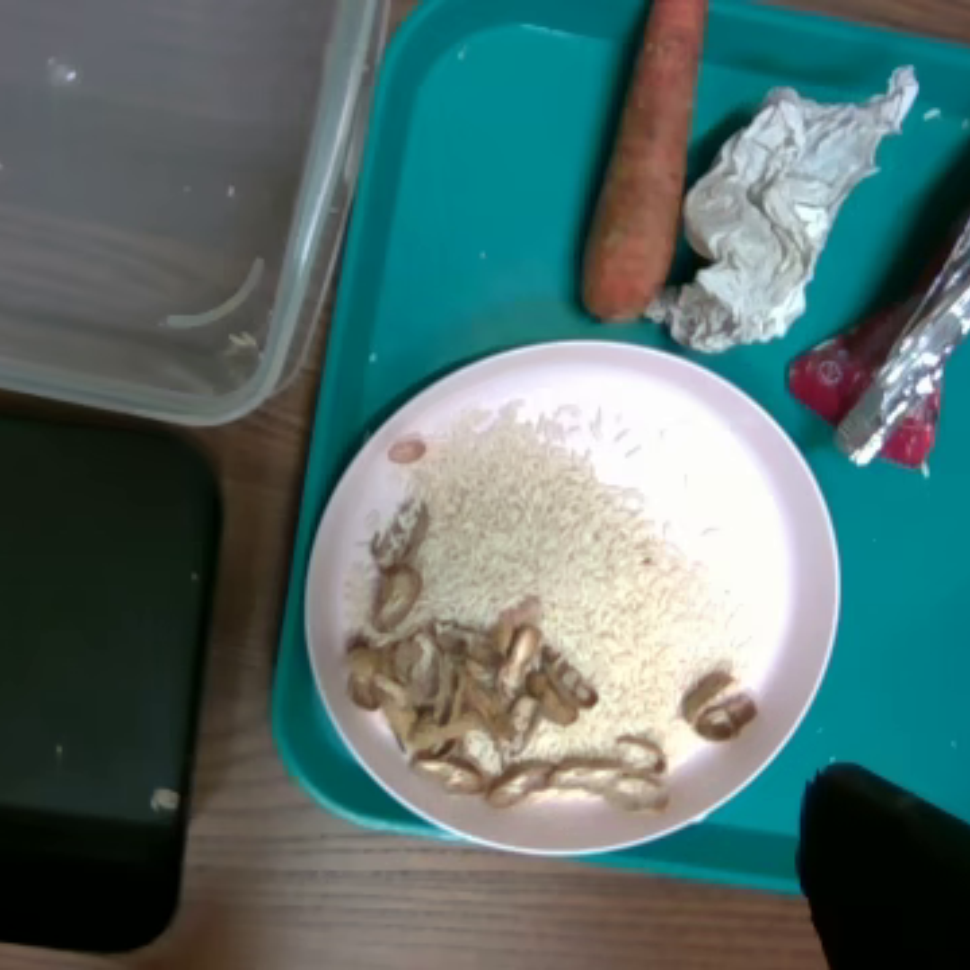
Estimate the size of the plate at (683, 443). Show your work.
Actual span: about 18.7 cm
Opposite edges: (305, 598), (836, 598)
Span in pixels = 836 - 305 = 531 px
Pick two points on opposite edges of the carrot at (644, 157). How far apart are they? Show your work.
Actual span: about 2.1 cm
Opposite edges: (616, 152), (684, 166)
Span in pixels = sqrt((684 - 616)^2 + (166 - 152)^2) = 69 px
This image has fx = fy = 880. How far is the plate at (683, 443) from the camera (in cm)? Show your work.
Distance = focal length * actual span / span in pixels = 880 * 18.7 / 531 = 31.0 cm
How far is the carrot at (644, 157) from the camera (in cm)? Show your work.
Distance = focal length * actual span / span in pixels = 880 * 2.1 / 69 = 26.8 cm
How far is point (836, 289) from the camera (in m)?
0.307
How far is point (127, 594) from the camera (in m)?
0.318
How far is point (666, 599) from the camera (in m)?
0.318
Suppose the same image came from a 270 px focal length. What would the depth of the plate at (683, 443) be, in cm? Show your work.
Distance = focal length * actual span / span in pixels = 270 * 18.7 / 531 = 9.5 cm
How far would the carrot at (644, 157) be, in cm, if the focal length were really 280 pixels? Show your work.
Distance = focal length * actual span / span in pixels = 280 * 2.1 / 69 = 8.5 cm
